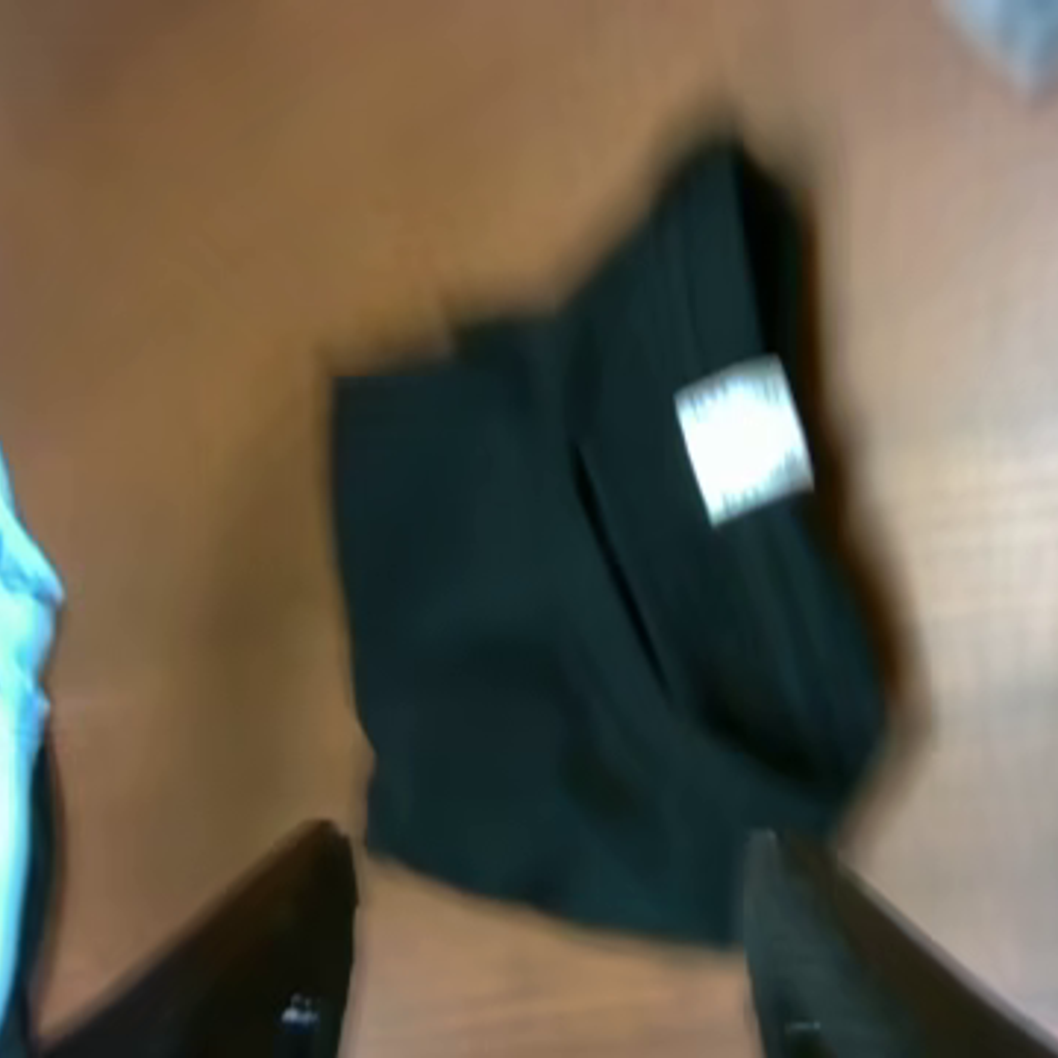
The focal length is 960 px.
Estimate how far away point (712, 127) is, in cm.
33.1
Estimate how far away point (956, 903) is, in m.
0.290
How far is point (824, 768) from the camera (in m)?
0.281
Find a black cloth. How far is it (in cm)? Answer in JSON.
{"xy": [618, 689], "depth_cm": 31.0}
